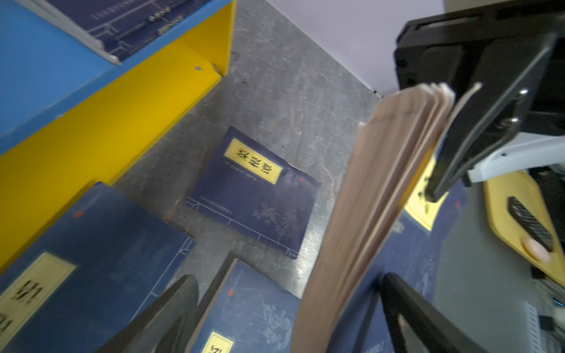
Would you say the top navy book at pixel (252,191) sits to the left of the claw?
yes
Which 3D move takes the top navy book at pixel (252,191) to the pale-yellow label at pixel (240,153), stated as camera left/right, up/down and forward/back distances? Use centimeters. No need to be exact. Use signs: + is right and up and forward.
(-2, 6, 0)
